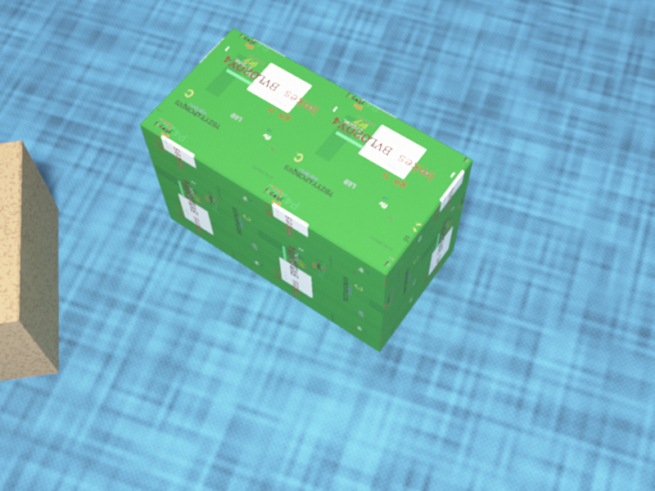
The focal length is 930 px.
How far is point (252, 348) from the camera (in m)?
0.411
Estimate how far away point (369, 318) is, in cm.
38.4
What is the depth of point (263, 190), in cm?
35.9
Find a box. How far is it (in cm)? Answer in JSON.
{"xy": [308, 185], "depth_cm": 35.9}
